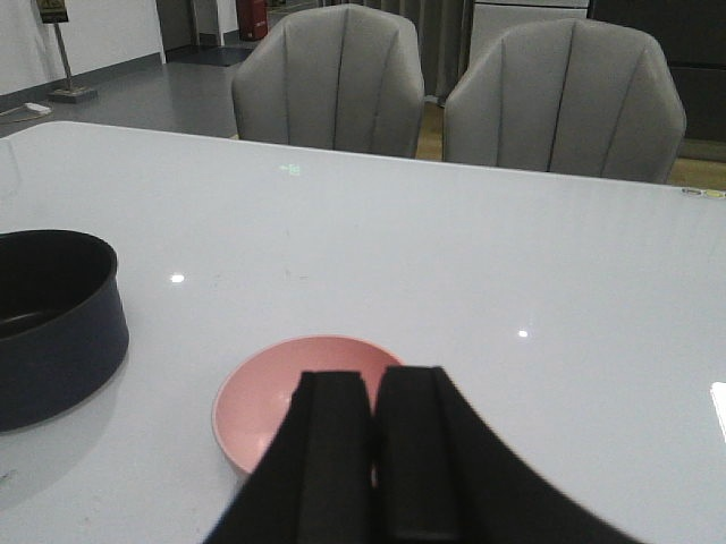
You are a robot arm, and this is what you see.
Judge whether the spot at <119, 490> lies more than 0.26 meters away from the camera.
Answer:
yes
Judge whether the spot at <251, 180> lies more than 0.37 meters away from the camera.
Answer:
yes
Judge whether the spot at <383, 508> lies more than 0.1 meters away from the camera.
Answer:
no
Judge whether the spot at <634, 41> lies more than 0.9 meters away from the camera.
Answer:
yes
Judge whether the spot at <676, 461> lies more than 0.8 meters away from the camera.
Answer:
no
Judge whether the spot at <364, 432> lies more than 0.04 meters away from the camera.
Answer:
yes
